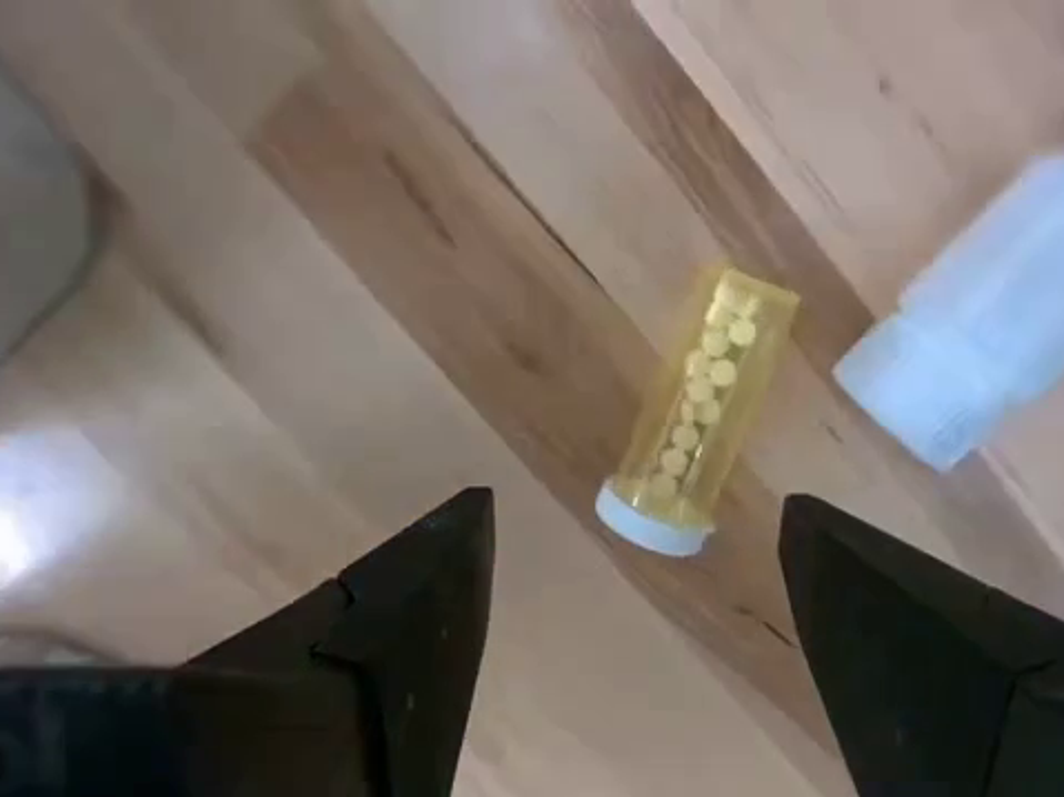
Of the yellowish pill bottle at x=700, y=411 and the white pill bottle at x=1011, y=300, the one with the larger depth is the yellowish pill bottle.
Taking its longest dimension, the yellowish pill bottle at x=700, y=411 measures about 7.0 centimetres.
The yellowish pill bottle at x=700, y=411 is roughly 2.7 centimetres across.
